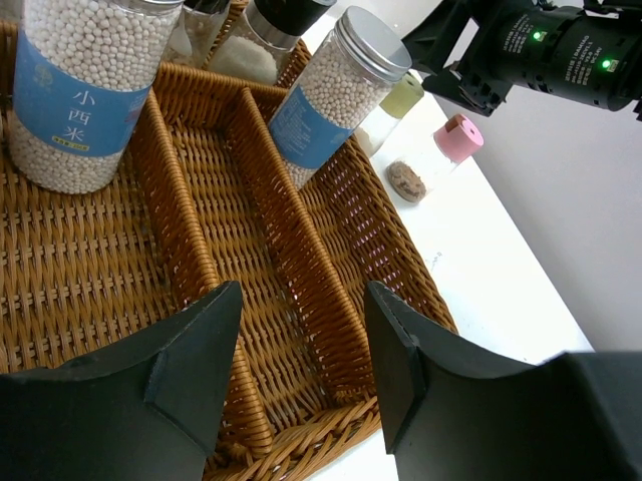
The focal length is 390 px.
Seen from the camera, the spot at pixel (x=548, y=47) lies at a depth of 0.284m.
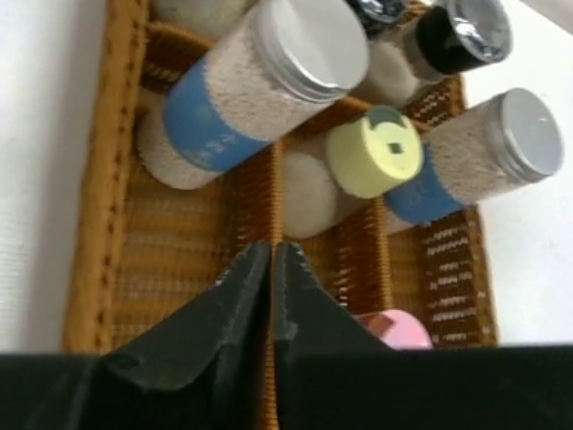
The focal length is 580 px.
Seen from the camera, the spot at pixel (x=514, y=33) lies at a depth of 0.705m.
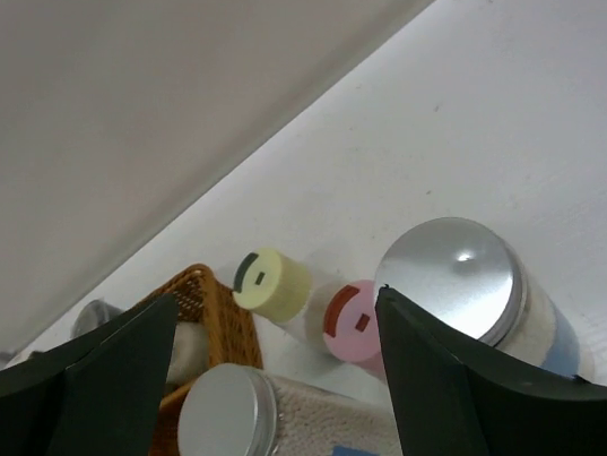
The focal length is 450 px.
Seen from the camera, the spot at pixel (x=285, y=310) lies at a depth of 0.303m.
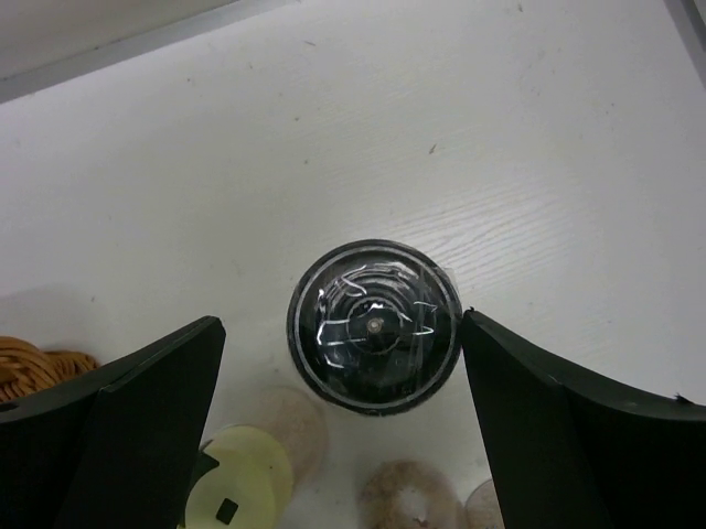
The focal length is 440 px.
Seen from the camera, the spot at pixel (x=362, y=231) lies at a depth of 0.289m.
